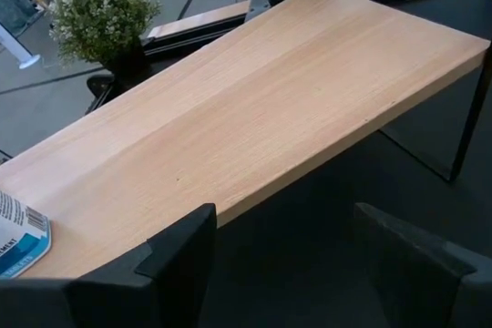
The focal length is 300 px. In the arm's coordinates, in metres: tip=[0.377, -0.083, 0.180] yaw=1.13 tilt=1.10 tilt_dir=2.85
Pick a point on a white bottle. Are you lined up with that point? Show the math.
White bottle: at (6, 240)
Where the gripper would land, going straight down: (297, 257)
Offset right in the picture ≈ -0.166 m
Offset up in the picture ≈ 0.022 m
Picture right, in the arm's axes = (cos(yaw), sin(yaw)) = (cos(1.13), sin(1.13)) = (0.427, 0.904)
Picture up, in the arm's axes = (-sin(yaw), cos(yaw)) = (-0.904, 0.427)
Move = offset right × picture right + offset up × picture up = -0.166 × (0.427, 0.904) + 0.022 × (-0.904, 0.427) = (-0.091, -0.141) m
Target = tip + move = (0.377, -0.083) + (-0.091, -0.141) = (0.286, -0.224) m
Distance to move = √((-0.091)² + (-0.141)²) = 0.168 m
Lined up (within 0.02 m)? 0.168 ≥ 0.02, so no
